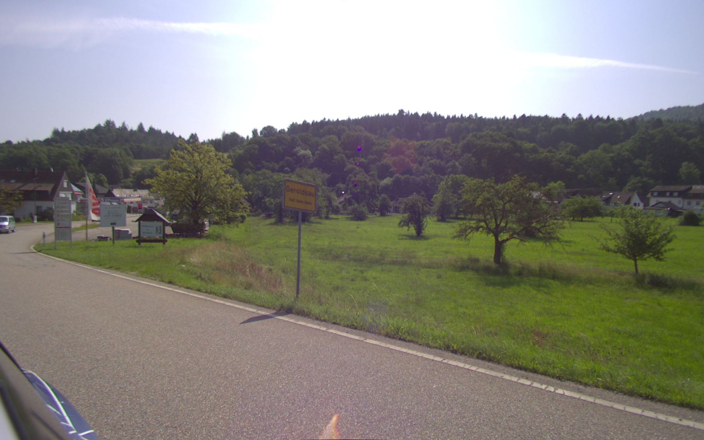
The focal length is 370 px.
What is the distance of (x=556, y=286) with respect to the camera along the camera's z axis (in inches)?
808

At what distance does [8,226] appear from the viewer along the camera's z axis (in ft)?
138

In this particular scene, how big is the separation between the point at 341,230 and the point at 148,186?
102ft

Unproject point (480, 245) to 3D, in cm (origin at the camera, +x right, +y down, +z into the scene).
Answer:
(1484, 288, 4045)

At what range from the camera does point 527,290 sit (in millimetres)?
19852

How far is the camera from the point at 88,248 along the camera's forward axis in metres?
23.6

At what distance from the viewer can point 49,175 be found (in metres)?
79.9

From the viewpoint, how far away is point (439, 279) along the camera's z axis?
74.4ft

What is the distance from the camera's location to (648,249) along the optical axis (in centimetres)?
2293

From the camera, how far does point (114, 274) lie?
11797 millimetres

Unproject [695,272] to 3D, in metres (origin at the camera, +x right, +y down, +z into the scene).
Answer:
(23.97, 3.58, 25.13)

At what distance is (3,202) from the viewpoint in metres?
66.5

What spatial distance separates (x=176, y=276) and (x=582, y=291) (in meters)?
19.9

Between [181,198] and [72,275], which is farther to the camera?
[181,198]

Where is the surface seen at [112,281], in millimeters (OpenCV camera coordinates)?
(-6640, 1736, 10378)

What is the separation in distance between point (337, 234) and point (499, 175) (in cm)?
2779

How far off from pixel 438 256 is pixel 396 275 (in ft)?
31.0

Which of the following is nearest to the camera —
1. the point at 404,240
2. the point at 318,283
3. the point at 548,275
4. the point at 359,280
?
the point at 318,283

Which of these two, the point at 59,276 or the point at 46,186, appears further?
the point at 46,186

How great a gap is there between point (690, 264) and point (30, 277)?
40.5 m

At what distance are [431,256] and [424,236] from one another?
1790 centimetres

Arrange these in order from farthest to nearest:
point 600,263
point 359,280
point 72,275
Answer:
point 600,263
point 359,280
point 72,275

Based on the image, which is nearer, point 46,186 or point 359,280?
point 359,280
